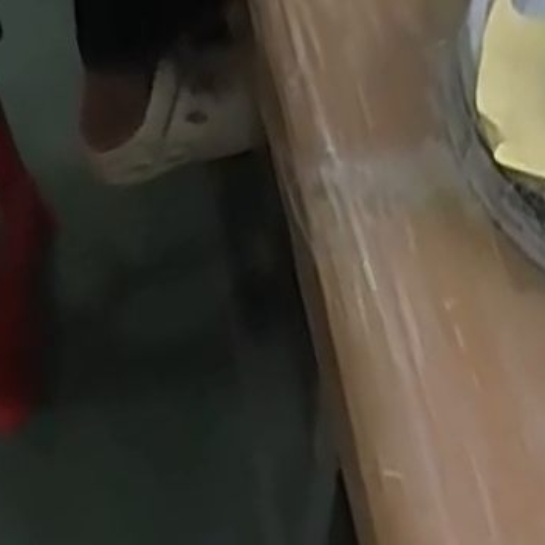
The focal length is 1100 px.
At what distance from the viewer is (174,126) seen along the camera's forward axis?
117.7 centimetres

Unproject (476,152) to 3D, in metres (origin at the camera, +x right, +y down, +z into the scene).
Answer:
(0.087, -0.051, 0.475)

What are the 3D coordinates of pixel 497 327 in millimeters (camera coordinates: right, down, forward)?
(88, 22, 429)

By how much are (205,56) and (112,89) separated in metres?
0.107

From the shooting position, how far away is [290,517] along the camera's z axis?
123.8 centimetres

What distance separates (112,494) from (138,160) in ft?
1.272

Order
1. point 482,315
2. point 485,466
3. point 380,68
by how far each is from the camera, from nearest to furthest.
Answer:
point 485,466, point 482,315, point 380,68

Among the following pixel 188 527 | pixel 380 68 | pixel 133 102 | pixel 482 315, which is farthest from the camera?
pixel 188 527

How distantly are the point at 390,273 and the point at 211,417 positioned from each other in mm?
806

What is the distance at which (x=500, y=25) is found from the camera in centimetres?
50.1

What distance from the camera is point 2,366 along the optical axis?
1745 mm

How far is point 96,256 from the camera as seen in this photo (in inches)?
59.78

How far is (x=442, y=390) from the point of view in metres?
0.411

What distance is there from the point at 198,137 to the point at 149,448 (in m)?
0.355

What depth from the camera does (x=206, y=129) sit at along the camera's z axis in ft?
3.911

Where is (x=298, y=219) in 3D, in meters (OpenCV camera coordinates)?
(0.012, -0.024, 0.499)

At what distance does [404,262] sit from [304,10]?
6.70 inches

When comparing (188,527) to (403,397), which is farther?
(188,527)

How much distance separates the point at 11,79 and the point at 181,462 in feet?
1.525

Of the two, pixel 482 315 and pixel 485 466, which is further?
pixel 482 315

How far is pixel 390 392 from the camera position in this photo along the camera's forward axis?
1.348 feet

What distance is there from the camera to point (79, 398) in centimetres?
127.2

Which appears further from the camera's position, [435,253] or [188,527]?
[188,527]
